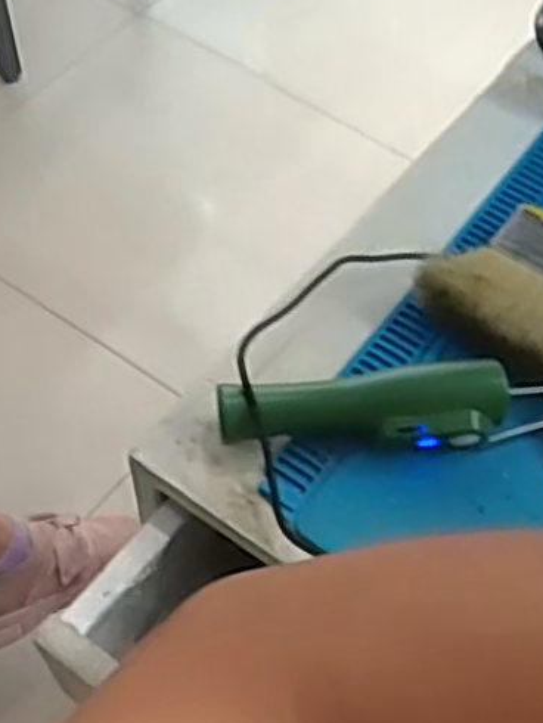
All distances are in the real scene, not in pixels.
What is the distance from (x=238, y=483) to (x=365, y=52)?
1.56 metres

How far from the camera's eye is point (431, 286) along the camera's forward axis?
0.49 metres

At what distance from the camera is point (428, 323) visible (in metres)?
0.50

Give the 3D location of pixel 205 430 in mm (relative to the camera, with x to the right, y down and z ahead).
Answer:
(-31, 34, 463)

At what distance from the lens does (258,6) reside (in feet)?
6.36

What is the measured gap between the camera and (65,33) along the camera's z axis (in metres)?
1.71

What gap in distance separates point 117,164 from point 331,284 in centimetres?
129.0

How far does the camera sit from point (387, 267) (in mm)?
501

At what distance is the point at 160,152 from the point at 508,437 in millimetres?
1349

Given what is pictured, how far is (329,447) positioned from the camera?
18.07 inches

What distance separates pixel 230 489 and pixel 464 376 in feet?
0.40

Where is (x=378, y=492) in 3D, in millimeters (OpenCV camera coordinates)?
(51, 62, 447)

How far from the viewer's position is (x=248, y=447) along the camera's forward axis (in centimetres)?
45.5

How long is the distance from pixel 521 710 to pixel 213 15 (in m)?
1.85

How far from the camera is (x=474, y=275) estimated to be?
19.23 inches

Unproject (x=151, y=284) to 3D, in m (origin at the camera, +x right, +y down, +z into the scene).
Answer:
(-0.185, -0.116, 1.510)

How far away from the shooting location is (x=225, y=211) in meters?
1.60
